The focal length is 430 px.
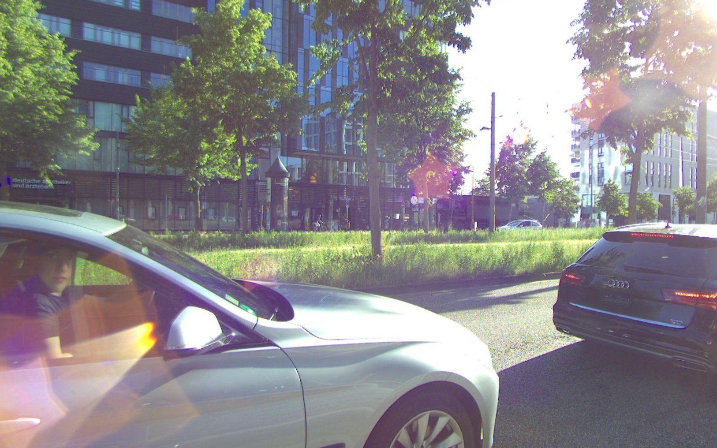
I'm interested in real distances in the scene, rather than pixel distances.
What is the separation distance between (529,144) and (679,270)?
42029mm

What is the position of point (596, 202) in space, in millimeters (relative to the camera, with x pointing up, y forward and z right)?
(2610, 53032, 29530)

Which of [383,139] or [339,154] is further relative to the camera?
[339,154]

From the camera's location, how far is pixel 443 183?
38.9m

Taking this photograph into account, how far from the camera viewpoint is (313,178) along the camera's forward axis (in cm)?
5123

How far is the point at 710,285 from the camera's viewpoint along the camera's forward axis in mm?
3694

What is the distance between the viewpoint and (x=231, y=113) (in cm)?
1837

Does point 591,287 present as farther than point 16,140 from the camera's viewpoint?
No

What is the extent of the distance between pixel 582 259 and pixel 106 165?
4216cm

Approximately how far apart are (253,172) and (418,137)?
26.7m

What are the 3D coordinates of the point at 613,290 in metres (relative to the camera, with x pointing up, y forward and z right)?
(-0.61, 4.15, 2.47)

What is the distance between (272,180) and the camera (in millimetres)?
29280

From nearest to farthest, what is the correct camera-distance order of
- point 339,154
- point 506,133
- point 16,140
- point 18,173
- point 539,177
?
point 16,140 → point 539,177 → point 18,173 → point 506,133 → point 339,154

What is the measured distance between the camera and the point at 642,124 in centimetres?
1509

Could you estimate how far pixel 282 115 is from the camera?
1922cm

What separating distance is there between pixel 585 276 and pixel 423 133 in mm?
17930

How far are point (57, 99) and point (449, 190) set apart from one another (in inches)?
1158

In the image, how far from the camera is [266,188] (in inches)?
1164

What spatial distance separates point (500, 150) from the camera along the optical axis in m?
42.9

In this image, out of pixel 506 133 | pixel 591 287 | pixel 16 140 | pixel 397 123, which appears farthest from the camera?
pixel 506 133

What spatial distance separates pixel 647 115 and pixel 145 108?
1009 inches

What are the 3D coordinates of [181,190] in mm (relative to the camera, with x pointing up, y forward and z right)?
(3112, 41569, -16827)

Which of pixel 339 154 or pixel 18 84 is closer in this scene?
pixel 18 84
